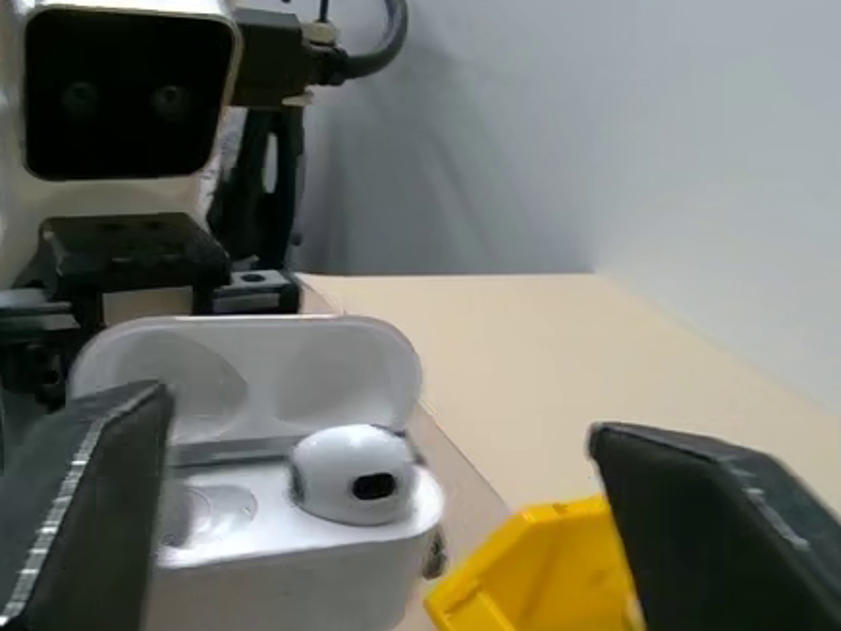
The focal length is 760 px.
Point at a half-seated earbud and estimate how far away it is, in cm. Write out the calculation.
Position in the image: (355, 466)
Endpoints: (292, 475), (415, 475)
Apparent size = 415 - 292 = 123 px
Actual size: about 1.8 cm
Distance = focal length * actual size / apparent size = 760 * 1.8 / 123 = 11.1 cm
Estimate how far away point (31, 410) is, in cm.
14.4
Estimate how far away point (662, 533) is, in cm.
8.5
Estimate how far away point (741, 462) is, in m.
0.08
